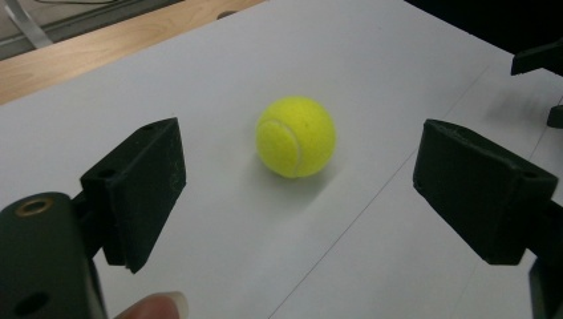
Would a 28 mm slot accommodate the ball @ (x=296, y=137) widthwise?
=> no
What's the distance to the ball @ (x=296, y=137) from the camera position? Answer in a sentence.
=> I'd say 210 mm.
